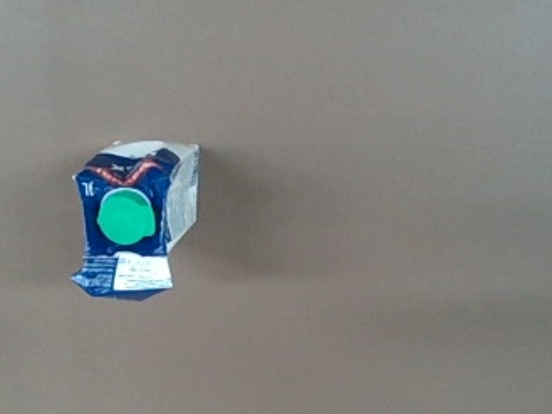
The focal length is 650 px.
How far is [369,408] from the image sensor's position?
63.0 centimetres

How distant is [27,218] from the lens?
0.572m

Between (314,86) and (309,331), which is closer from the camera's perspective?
(314,86)

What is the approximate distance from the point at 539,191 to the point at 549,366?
0.171m

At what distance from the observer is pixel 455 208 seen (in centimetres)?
59.3

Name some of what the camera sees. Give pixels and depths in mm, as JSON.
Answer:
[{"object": "milk", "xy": [130, 220], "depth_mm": 383}]

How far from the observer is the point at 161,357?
0.607 meters

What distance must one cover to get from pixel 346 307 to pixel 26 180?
0.314 meters

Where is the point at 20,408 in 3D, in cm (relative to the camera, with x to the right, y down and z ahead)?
(-25.1, 19.8, 61.0)

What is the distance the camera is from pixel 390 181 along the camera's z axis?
0.584 meters

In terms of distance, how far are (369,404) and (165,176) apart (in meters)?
0.352

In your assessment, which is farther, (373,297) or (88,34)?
(373,297)

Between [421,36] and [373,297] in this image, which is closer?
[421,36]

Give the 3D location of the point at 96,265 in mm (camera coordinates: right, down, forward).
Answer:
(-111, 36, 391)

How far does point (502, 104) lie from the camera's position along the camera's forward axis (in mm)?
576

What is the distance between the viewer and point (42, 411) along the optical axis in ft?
2.008

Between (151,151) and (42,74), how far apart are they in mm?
156

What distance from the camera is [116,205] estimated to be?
0.381 metres
